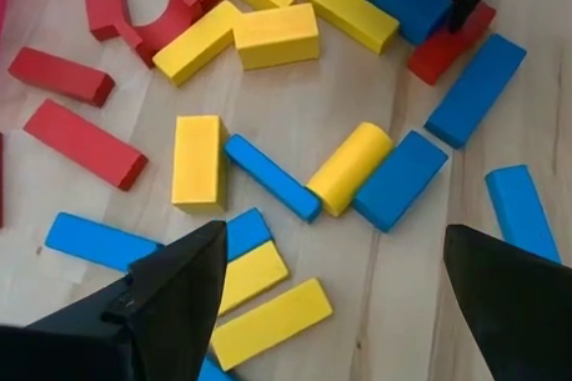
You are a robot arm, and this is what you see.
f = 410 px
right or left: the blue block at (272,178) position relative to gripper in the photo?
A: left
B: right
A
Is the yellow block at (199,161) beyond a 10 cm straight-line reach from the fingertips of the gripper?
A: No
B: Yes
B
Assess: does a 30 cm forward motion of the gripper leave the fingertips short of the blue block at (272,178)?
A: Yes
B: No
B
